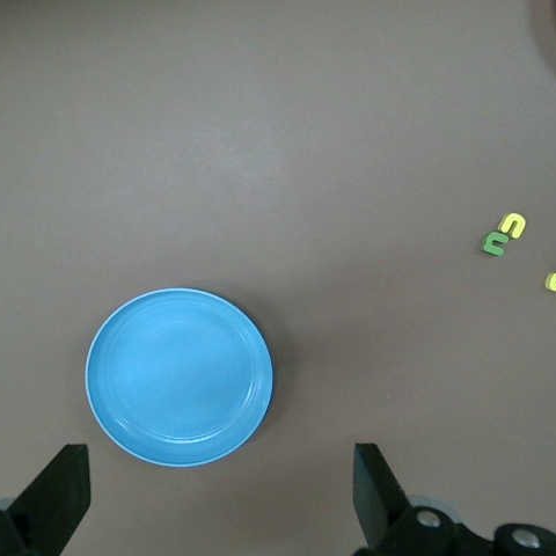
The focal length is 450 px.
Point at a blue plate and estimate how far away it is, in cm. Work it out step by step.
Pixel: (180, 377)
Edges: (86, 377), (271, 377)
Span in the image = 271 - 86 = 185 px
Physical span ≈ 19.7 cm
Distance = focal length · physical span / span in the image = 450 · 19.7 / 185 = 47.9 cm
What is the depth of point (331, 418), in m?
0.514
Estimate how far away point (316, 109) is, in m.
0.469
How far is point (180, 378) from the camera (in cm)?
49.3
